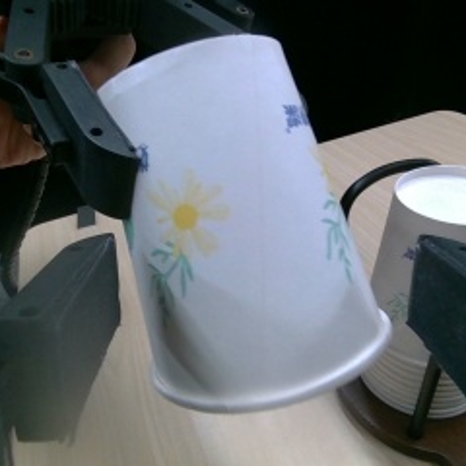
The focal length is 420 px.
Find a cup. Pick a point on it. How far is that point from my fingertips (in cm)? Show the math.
Where the fingertips would meet: at (259, 257), depth ≈ 11.2 cm
Cup: at (268, 325), depth ≈ 8.3 cm
Ahead = object depth - fingertip depth = 8.3 - 11.2 = -2.9 cm
Right of the fingertips ≈ 0.0 cm
Down from the fingertips ≈ 1.2 cm
Total distance = √(ahead² + right² + down²) = √((-2.9)² + 0.0² + 1.2²) = 3.1 cm
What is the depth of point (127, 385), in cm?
28.6
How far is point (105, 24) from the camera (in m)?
0.166
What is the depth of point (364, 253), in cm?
37.5
